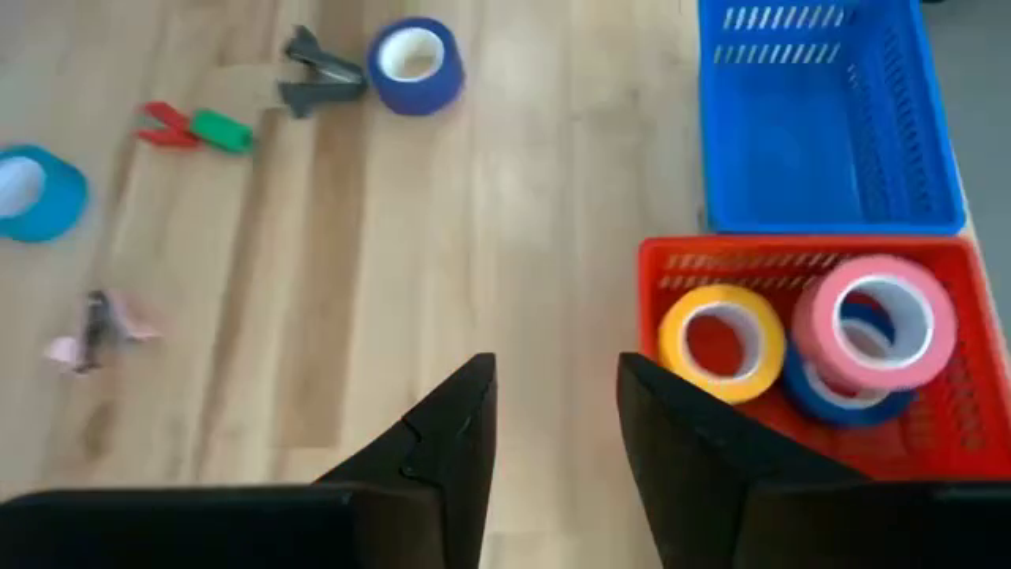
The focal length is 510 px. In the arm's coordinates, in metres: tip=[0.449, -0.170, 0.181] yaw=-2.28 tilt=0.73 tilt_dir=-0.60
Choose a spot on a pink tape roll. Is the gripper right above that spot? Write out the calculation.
Pink tape roll: pixel (886, 277)
Going straight down, the gripper lands at: (568, 437)
Offset right in the image ≈ 0.150 m
Offset up in the image ≈ 0.064 m
Image right, in the arm's axes = (cos(yaw), sin(yaw)) = (cos(-2.28), sin(-2.28)) = (-0.651, -0.759)
Image up, in the arm's axes = (-sin(yaw), cos(yaw)) = (0.759, -0.651)
Move = offset right × image right + offset up × image up = 0.150 × (-0.651, -0.759) + 0.064 × (0.759, -0.651) = (-0.049, -0.156) m
Goal = tip + move = (0.449, -0.170) + (-0.049, -0.156) = (0.400, -0.326) m
Distance to move = √((-0.049)² + (-0.156)²) = 0.164 m
Lined up (within 0.02 m)? 0.164 ≥ 0.02, so no
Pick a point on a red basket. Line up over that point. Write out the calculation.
Red basket: pixel (945, 443)
Going straight down, the gripper lands at: (568, 437)
Offset right in the image ≈ 0.177 m
Offset up in the image ≈ -0.007 m
Image right, in the arm's axes = (cos(yaw), sin(yaw)) = (cos(-2.28), sin(-2.28)) = (-0.651, -0.759)
Image up, in the arm's axes = (-sin(yaw), cos(yaw)) = (0.759, -0.651)
Move = offset right × image right + offset up × image up = 0.177 × (-0.651, -0.759) + (-0.007) × (0.759, -0.651) = (-0.121, -0.130) m
Goal = tip + move = (0.449, -0.170) + (-0.121, -0.130) = (0.328, -0.300) m
Distance to move = √((-0.121)² + (-0.130)²) = 0.178 m
Lined up to begin with (within 0.02 m)? 0.178 ≥ 0.02, so no
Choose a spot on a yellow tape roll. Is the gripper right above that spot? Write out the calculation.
Yellow tape roll: pixel (729, 302)
Going straight down, the gripper lands at: (568, 437)
Offset right in the image ≈ 0.086 m
Offset up in the image ≈ 0.064 m
Image right, in the arm's axes = (cos(yaw), sin(yaw)) = (cos(-2.28), sin(-2.28)) = (-0.651, -0.759)
Image up, in the arm's axes = (-sin(yaw), cos(yaw)) = (0.759, -0.651)
Move = offset right × image right + offset up × image up = 0.086 × (-0.651, -0.759) + 0.064 × (0.759, -0.651) = (-0.007, -0.107) m
Goal = tip + move = (0.449, -0.170) + (-0.007, -0.107) = (0.442, -0.277) m
Distance to move = √((-0.007)² + (-0.107)²) = 0.107 m
Lined up (within 0.02 m)? 0.107 ≥ 0.02, so no
